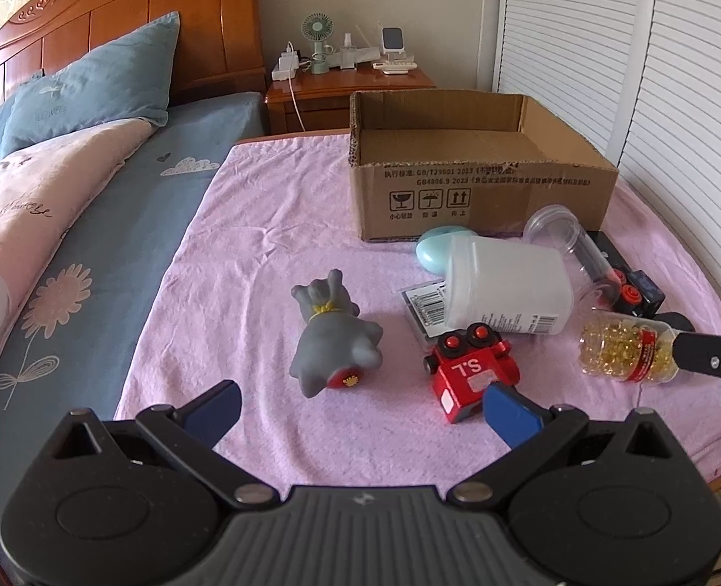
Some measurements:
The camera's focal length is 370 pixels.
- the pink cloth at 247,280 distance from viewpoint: 30.7 cm.
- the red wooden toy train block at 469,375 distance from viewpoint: 20.2 cm.
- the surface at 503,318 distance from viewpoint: 22.4 cm.
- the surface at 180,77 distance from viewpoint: 95.3 cm.
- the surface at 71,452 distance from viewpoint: 6.4 cm.
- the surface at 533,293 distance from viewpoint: 21.4 cm.
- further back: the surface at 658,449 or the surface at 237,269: The surface at 237,269.
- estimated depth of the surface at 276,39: 105.8 cm.
